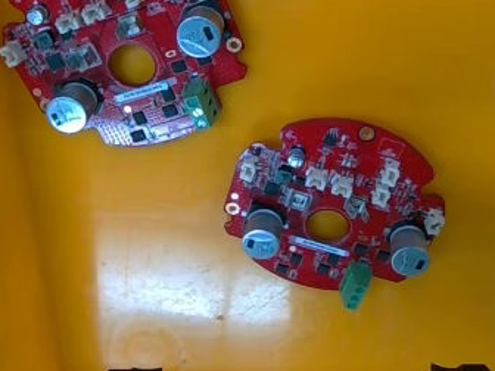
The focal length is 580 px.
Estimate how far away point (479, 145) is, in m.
0.249
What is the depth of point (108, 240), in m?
0.271
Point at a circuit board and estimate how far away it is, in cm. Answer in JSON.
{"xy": [75, 3], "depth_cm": 22.0}
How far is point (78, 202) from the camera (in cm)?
26.4
